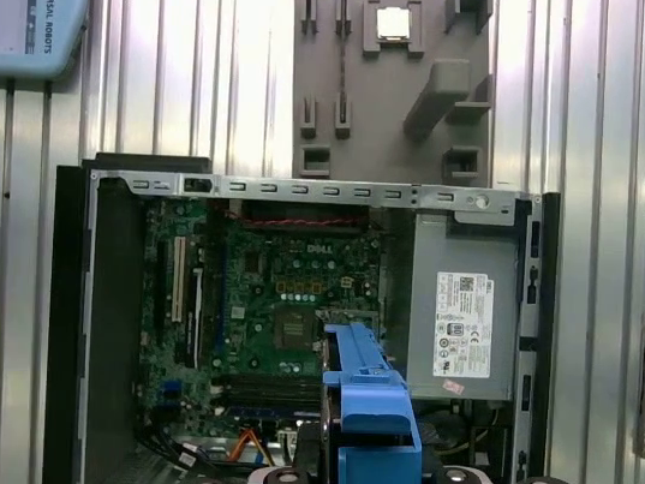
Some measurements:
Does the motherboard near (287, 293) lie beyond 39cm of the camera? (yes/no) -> yes
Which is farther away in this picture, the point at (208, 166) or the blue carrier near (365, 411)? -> the point at (208, 166)
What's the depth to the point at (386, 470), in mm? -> ~117mm
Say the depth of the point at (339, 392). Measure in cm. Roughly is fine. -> ~14cm
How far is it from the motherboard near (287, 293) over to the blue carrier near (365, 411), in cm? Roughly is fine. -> ~37cm
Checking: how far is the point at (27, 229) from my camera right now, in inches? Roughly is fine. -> ~20in
